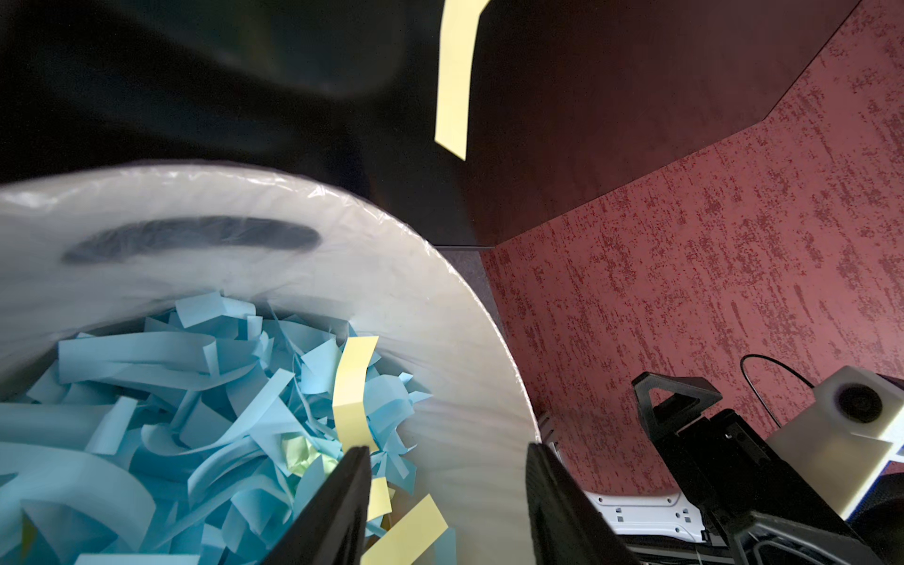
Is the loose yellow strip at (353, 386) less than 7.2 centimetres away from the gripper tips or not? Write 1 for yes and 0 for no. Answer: 0
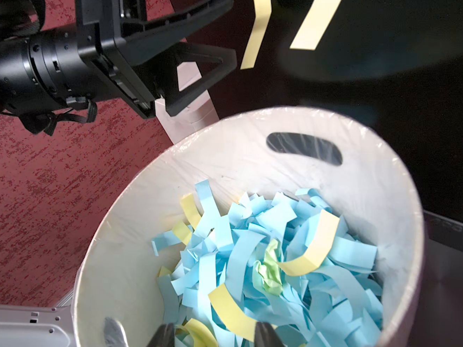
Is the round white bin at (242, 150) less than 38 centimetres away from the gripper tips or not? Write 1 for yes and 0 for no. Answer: 1
